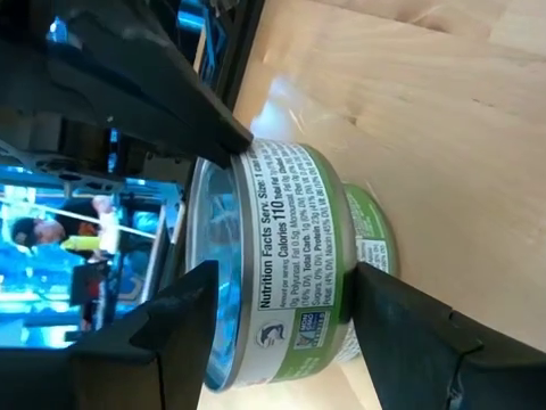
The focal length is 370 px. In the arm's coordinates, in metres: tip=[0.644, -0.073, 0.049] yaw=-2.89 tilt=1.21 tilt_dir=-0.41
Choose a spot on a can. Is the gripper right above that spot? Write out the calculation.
Can: at (269, 218)
Where the gripper would land: (423, 279)
Error right in the picture: about 0.013 m (measured in the arm's xy plane; from this camera angle, the point appears left of the landing spot)
Error up in the picture: about 0.012 m
Picture right, in the arm's axes = (cos(yaw), sin(yaw)) = (cos(-2.89), sin(-2.89)) = (-0.969, -0.249)
Picture up, in the arm's axes = (-sin(yaw), cos(yaw)) = (0.249, -0.969)
Move = error right * picture right + error up * picture up = 0.013 * (-0.969, -0.249) + 0.012 * (0.249, -0.969) = (-0.010, -0.015) m
New position = tip + move = (0.644, -0.073) + (-0.010, -0.015) = (0.634, -0.088) m
Distance to move = sqrt((-0.010)^2 + (-0.015)^2) = 0.018 m
Lined up (within 0.02 m)? 0.018 < 0.02, so yes
